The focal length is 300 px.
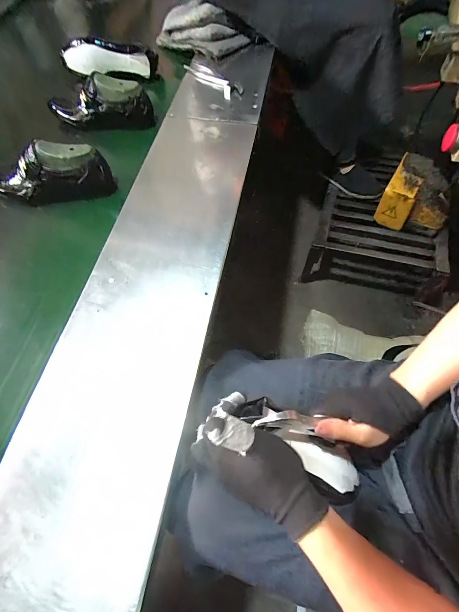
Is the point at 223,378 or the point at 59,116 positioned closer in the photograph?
the point at 223,378

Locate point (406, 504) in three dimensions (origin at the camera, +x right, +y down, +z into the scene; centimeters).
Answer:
(22.9, 25.8, 39.0)

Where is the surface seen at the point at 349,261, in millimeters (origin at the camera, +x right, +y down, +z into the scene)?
(519, -193, 1304)

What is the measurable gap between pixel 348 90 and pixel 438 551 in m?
1.267

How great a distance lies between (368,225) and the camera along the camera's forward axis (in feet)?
3.745

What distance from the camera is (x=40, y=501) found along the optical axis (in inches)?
14.50

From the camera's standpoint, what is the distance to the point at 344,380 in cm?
42.6

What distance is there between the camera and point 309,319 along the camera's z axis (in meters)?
0.694

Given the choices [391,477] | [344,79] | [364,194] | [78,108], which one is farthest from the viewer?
[364,194]

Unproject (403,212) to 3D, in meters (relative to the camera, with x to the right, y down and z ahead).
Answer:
(0.599, -0.323, 1.036)

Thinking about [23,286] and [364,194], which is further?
[364,194]

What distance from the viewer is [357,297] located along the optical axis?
1277 millimetres

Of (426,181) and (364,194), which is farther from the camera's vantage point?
(364,194)

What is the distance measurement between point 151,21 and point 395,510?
169.9 cm

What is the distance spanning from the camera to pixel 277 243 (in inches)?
55.56

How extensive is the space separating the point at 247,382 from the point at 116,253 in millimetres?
315

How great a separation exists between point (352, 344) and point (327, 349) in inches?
2.16

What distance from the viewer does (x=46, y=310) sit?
1.741 ft

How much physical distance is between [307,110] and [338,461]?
1131 mm

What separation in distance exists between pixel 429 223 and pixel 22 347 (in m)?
1.239

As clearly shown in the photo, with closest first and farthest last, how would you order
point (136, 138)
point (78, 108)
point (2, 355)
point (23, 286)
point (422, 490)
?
1. point (422, 490)
2. point (2, 355)
3. point (23, 286)
4. point (78, 108)
5. point (136, 138)

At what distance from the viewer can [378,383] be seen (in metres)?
0.409

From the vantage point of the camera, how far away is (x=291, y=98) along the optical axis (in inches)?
40.02
